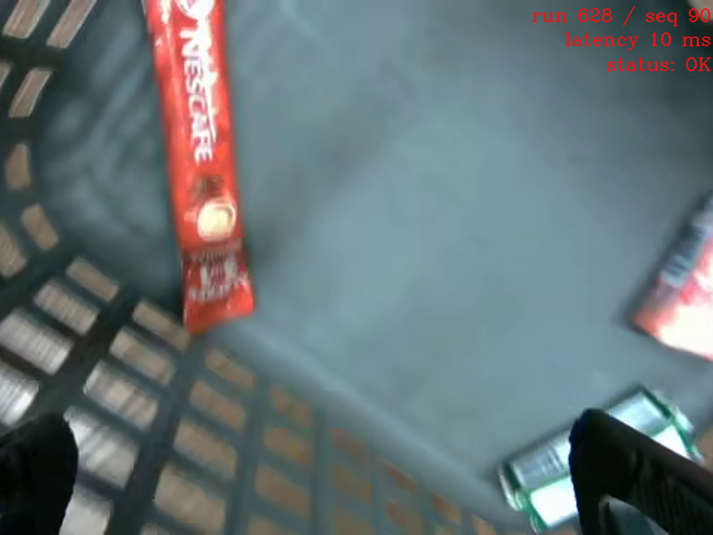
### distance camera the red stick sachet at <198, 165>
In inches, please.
7.3in.

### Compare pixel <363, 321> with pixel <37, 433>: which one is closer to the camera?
Pixel <37, 433>.

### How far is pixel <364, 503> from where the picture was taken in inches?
8.5in.

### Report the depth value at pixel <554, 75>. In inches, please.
8.2in.

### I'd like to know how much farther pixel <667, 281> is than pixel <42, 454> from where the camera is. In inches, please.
6.5in.

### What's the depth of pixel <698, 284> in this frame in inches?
9.1in.

